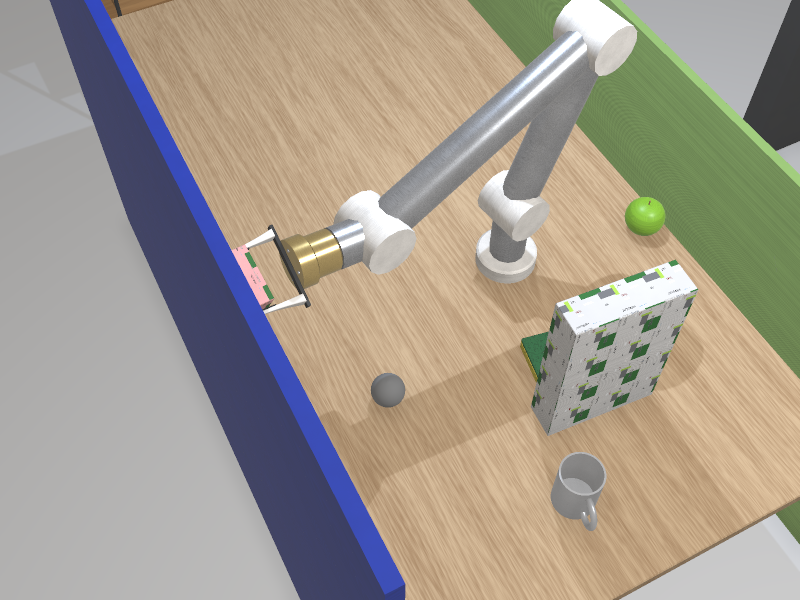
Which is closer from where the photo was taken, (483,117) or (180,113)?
(483,117)

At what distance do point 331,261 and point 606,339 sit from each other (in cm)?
40.3

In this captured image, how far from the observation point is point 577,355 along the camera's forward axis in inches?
52.40

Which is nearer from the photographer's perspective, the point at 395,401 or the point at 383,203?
the point at 383,203

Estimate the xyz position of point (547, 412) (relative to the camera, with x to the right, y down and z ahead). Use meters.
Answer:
(0.233, 0.178, 1.488)

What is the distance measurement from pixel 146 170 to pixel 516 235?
23.99 inches

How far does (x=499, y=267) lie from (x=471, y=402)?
26.4cm

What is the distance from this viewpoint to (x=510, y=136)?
53.96 inches

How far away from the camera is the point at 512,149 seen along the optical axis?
1.896 metres

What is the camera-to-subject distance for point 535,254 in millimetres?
1698

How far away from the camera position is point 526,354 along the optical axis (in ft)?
5.232

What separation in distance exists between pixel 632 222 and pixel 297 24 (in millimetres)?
902

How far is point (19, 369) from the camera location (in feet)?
7.716

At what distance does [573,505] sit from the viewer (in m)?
1.403

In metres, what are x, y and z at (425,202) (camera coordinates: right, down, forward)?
(0.037, -0.140, 1.348)

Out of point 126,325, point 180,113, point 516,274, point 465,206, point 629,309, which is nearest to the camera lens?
point 629,309

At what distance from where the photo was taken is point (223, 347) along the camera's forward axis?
52.99 inches
